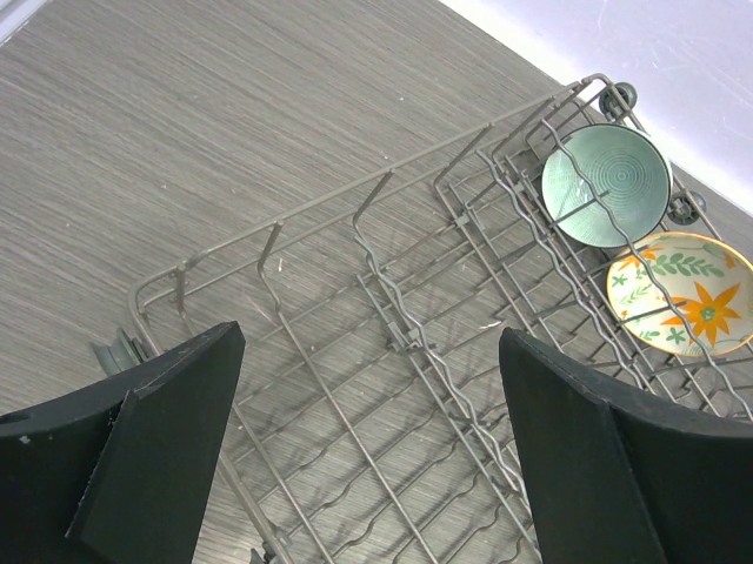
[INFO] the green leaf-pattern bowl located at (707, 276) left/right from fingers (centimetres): right by 30
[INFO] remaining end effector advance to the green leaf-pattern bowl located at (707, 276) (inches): 7
